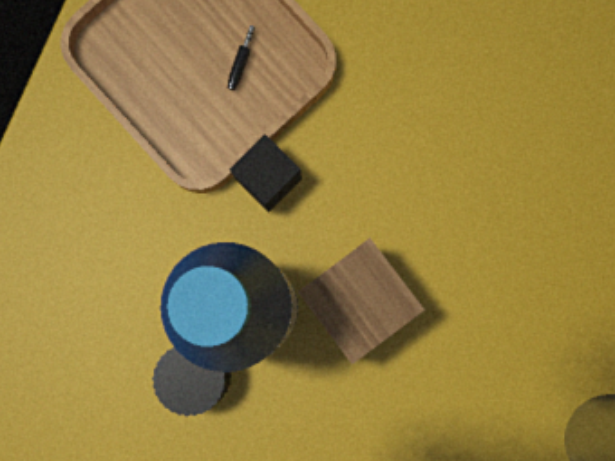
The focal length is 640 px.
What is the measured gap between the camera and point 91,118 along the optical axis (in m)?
0.40

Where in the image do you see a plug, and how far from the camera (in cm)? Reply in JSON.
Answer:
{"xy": [239, 60], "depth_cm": 39.5}

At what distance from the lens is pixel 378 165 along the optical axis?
39.6 centimetres

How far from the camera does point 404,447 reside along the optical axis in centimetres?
37.4

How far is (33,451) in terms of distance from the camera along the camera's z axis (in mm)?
378

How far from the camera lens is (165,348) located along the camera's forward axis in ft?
1.26

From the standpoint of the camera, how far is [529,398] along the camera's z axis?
37.7 centimetres

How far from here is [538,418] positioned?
14.76 inches

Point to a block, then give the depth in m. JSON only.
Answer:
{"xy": [266, 172], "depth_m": 0.368}

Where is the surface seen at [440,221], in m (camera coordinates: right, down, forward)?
(0.081, -0.005, 0.391)

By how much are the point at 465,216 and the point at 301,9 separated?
15.6cm

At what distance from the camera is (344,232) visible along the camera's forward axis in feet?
1.28

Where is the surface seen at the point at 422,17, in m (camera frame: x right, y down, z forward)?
(0.070, -0.128, 0.407)

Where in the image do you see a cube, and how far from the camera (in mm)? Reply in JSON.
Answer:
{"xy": [360, 301], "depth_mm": 338}

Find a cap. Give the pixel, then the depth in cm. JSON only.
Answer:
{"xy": [187, 385], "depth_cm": 35.3}
